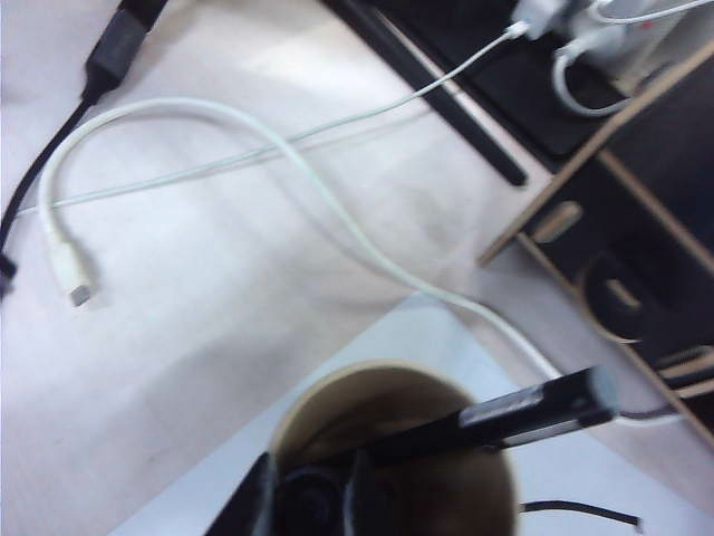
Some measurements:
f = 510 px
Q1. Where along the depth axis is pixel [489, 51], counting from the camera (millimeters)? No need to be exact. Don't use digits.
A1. three hundred seventy millimetres

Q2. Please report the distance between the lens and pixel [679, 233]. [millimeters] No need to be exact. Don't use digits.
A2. one hundred eighty-nine millimetres

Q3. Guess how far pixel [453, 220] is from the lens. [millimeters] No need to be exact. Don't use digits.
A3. three hundred four millimetres

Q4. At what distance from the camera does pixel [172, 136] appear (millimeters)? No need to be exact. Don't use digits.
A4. two hundred eighty-seven millimetres

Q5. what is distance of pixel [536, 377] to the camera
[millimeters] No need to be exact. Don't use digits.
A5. two hundred seventy millimetres

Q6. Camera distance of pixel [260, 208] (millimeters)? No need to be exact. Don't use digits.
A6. two hundred eighty millimetres

